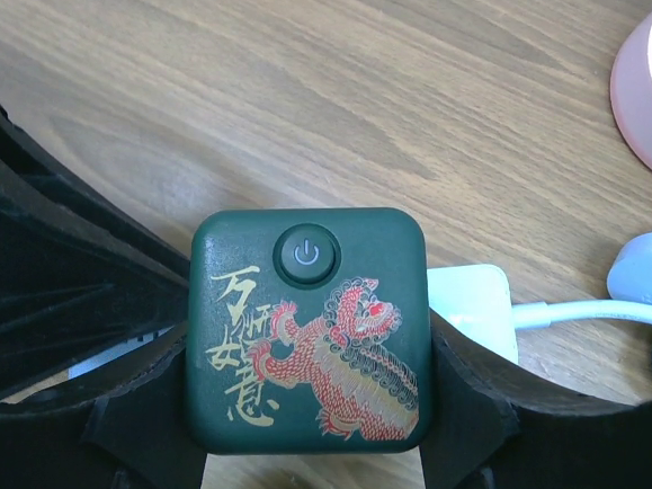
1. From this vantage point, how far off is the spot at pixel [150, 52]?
The spot at pixel [150, 52] sits 0.232 m from the camera.
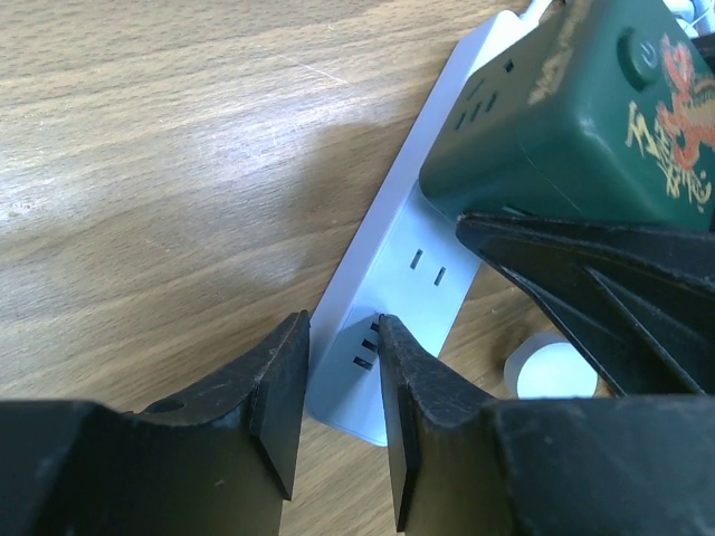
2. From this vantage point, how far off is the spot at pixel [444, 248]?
The spot at pixel [444, 248] sits 0.159 m from the camera.
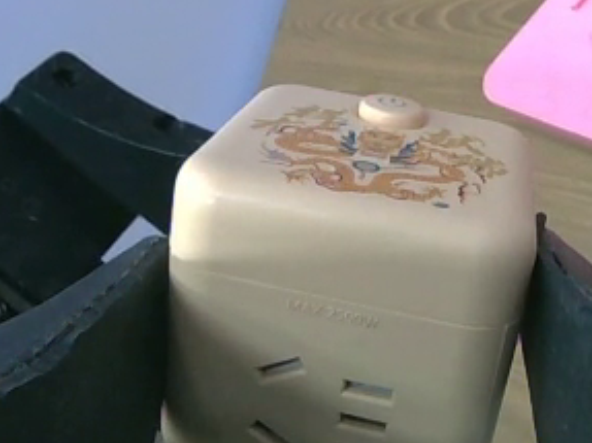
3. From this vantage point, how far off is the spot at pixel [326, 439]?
The spot at pixel [326, 439] sits 0.133 m from the camera.
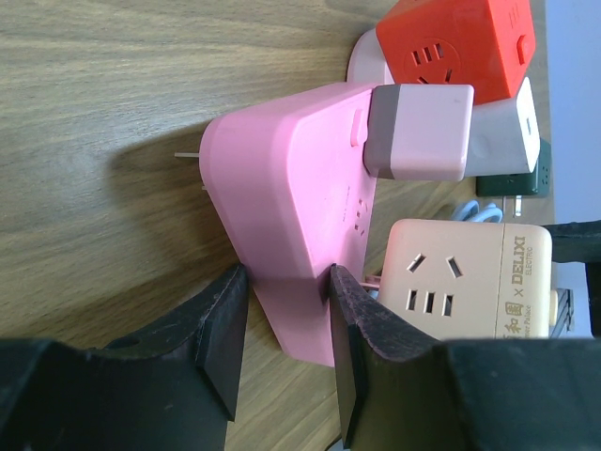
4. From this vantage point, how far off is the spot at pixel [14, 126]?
The spot at pixel [14, 126] sits 0.116 m from the camera.
